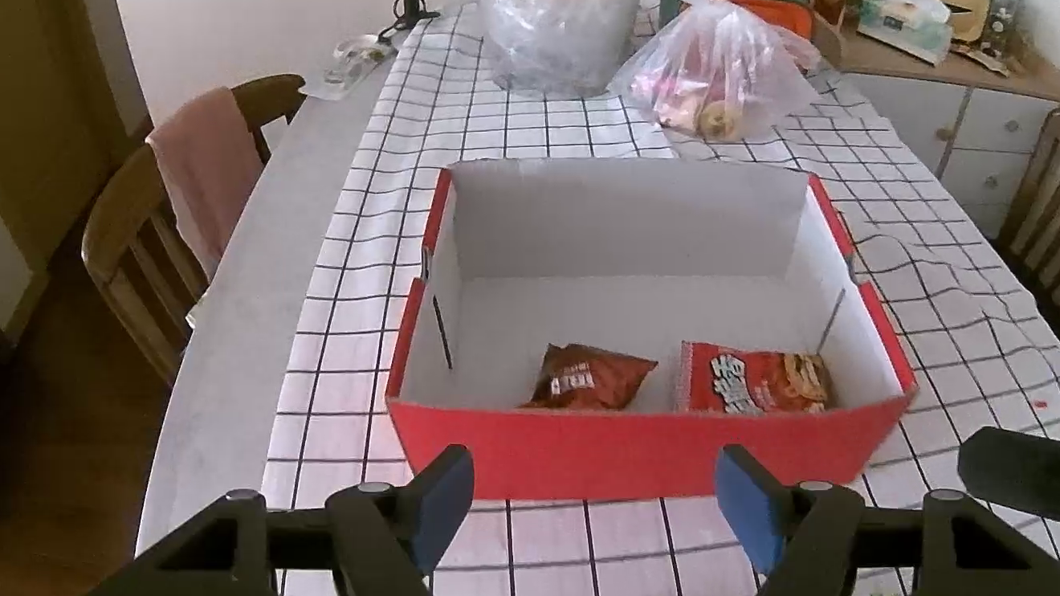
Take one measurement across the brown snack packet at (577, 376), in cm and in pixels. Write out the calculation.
Actual size ≈ 6.7 cm
Opposite edges: (539, 375), (645, 379)
Size in pixels = sqrt((645 - 539)^2 + (379 - 375)^2) = 106 px
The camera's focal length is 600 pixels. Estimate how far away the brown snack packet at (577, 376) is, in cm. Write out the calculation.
Distance from the camera = focal length * actual size / size in pixels = 600 * 6.7 / 106 = 37.9 cm
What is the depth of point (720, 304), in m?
0.475
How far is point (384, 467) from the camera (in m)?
0.363
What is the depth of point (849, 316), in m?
0.367
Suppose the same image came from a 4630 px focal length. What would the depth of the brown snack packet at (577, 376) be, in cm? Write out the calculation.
Distance from the camera = focal length * actual size / size in pixels = 4630 * 6.7 / 106 = 292.7 cm
